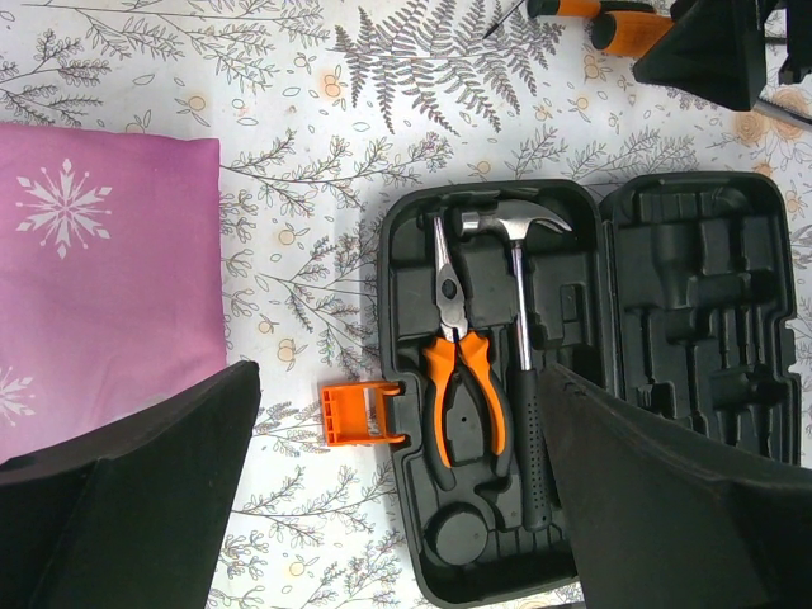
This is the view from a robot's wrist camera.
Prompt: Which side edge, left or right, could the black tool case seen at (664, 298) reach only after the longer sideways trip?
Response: Left

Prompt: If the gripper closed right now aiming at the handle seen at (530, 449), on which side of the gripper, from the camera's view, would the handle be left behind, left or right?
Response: Right

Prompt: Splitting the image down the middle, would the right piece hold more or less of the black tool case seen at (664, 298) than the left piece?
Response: More

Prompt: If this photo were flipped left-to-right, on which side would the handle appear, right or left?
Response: Left

